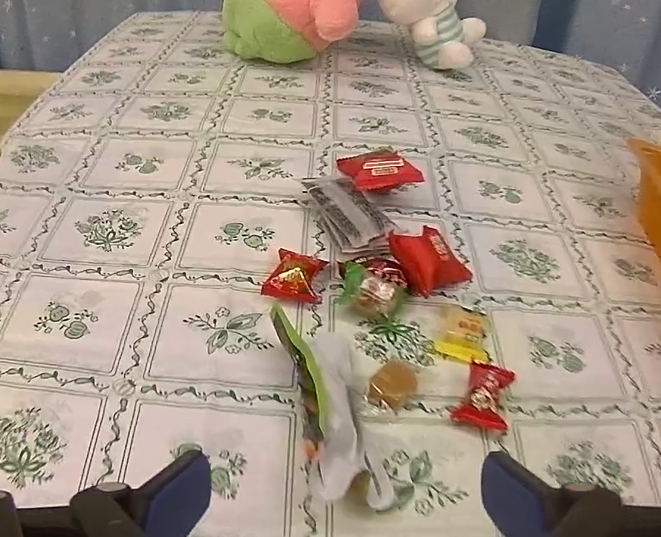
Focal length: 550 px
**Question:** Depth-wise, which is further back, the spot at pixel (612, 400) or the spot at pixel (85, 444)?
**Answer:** spot at pixel (612, 400)

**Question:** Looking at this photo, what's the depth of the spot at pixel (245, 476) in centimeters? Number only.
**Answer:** 24.7

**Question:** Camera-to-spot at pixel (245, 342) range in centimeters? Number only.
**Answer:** 30.9

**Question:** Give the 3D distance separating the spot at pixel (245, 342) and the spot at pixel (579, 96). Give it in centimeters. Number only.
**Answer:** 58.6

